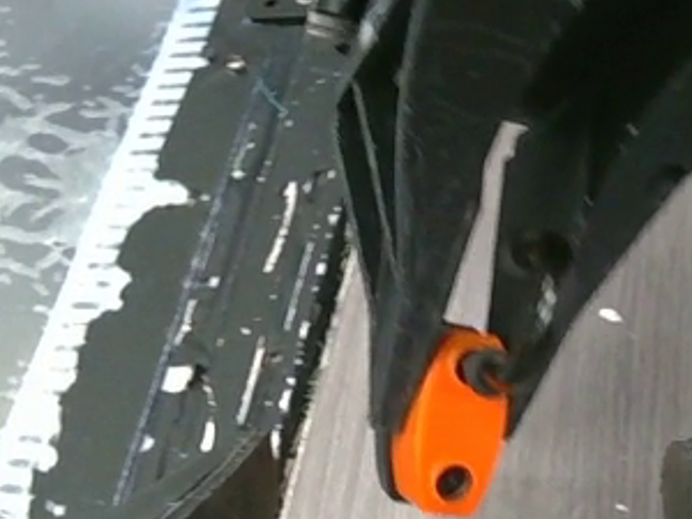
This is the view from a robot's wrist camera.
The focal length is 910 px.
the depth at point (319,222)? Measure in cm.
approximately 42.2 centimetres
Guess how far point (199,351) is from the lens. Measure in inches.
approximately 15.8 inches
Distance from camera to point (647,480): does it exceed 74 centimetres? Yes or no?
no
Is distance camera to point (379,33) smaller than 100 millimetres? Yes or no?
no
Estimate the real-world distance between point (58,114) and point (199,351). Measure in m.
approximately 0.183 metres
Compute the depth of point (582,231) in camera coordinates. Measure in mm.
approximately 178 millimetres
